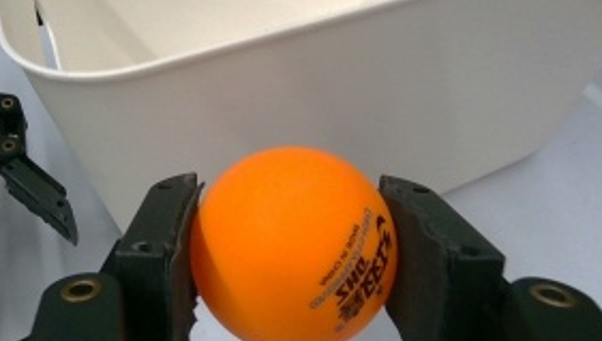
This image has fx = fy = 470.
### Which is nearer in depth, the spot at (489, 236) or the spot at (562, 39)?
spot at (562, 39)

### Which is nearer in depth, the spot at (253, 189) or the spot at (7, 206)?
spot at (253, 189)

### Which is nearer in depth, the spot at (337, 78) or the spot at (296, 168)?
spot at (296, 168)

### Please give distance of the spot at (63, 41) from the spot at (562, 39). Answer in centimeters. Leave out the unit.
22.3

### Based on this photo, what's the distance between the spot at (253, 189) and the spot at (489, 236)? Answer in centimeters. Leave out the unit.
21.6

